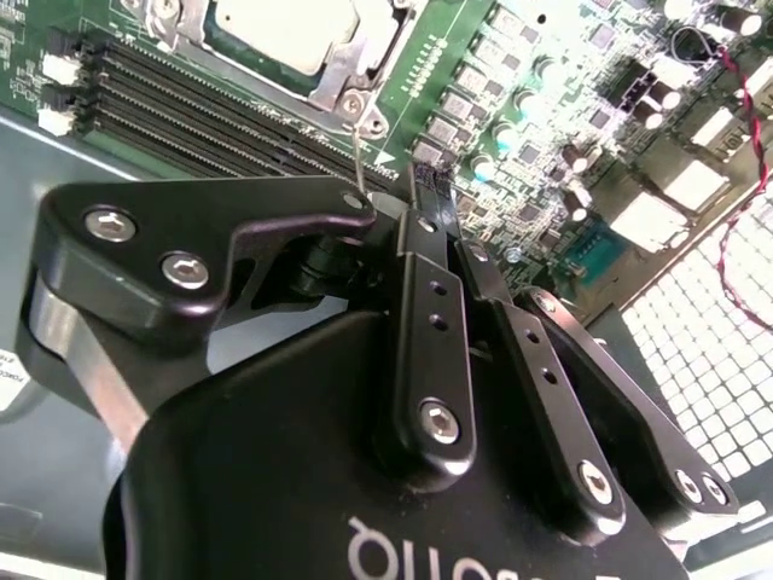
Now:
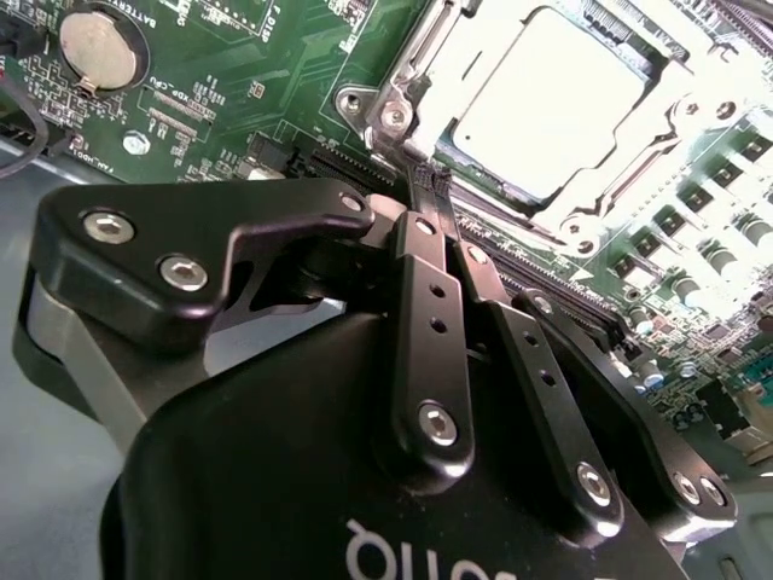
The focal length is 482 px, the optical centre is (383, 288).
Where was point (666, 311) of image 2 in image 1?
[474, 192]
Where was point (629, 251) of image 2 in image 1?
[420, 131]
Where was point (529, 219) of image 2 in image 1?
[307, 99]
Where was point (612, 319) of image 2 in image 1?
hidden
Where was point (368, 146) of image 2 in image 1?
[152, 35]
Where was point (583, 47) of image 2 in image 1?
out of view
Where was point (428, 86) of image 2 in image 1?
out of view
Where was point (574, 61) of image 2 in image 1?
out of view
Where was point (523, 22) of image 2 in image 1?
out of view
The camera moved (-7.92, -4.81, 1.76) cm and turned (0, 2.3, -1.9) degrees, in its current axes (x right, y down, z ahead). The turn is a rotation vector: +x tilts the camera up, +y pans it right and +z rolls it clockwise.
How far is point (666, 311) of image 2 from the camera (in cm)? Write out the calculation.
Match in image 1: (474, 192)
Lens distortion: small
Without the rotation = (474, 192) rotated by (0, -2.3, 1.9) degrees = (457, 195)
Disparity in x = 457 - 666 = -209 px
Pixels from centre = 457 - 383 = 74 px
Depth = (focal length * move right - pixels from centre * move ahead) / disparity = (482 * (-7.92) - 74 * 1.76) / (-209) = (-3817.44 - 130.24) / (-209) = -3947.68 / (-209) = 18.9 cm
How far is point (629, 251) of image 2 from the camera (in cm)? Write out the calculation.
Match in image 1: (420, 131)
Lens distortion: small
Without the rotation = (420, 131) rotated by (0, -2.3, 1.9) degrees = (406, 132)
Disparity in x = 406 - 629 = -223 px
Pixels from centre = 406 - 383 = 23 px
Depth = (focal length * move right - pixels from centre * move ahead) / disparity = (482 * (-7.92) - 23 * 1.76) / (-223) = (-3817.44 - 40.48) / (-223) = -3857.92 / (-223) = 17.3 cm
